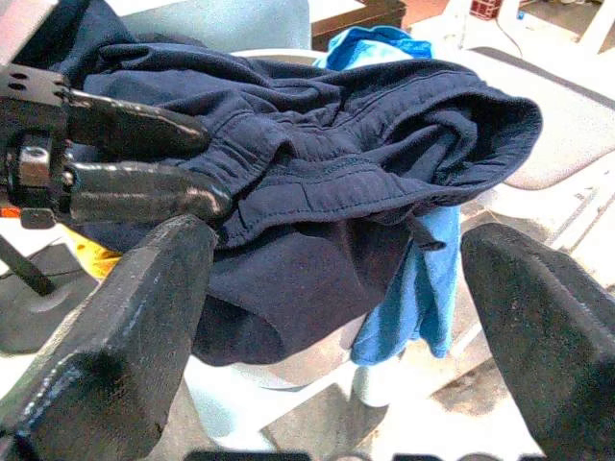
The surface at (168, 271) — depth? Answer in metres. Approx. 0.074 metres.
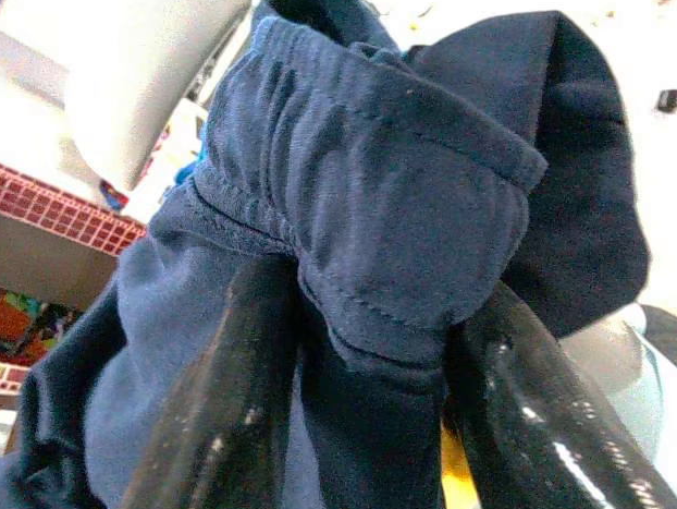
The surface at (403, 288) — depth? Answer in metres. Approx. 0.067 metres.
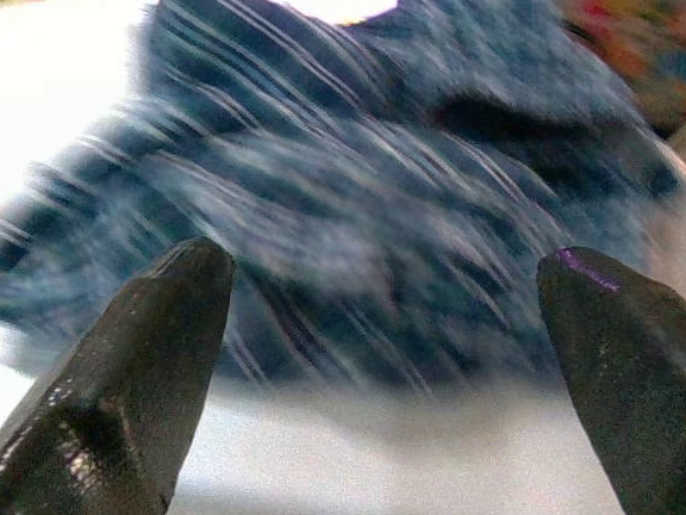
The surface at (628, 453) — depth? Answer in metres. Approx. 0.071 metres.
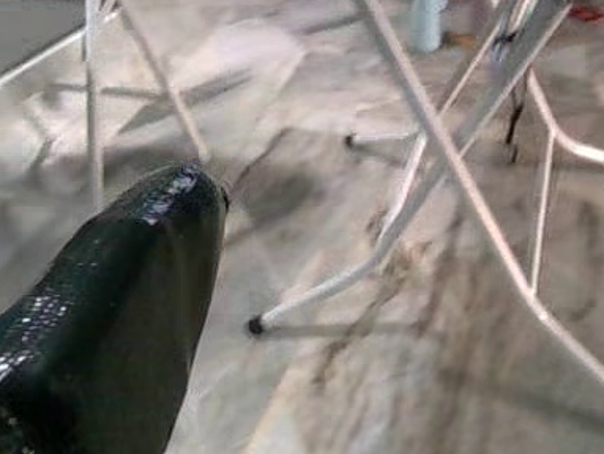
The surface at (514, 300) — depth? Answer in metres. Approx. 0.995 metres.
